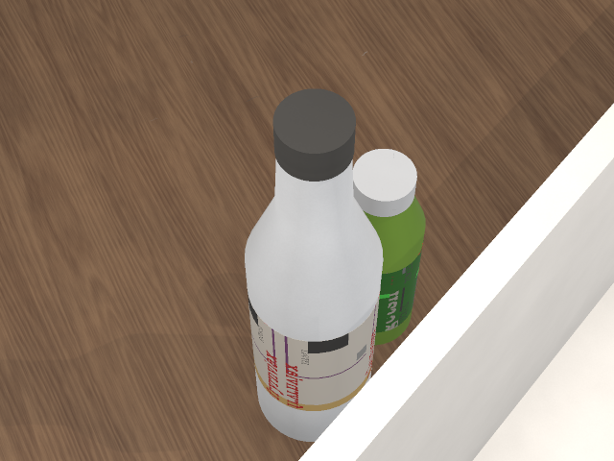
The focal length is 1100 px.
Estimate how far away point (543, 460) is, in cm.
56.7
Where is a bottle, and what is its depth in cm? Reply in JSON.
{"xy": [313, 271], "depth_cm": 44.5}
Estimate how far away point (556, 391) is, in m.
0.588
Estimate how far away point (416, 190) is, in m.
0.662
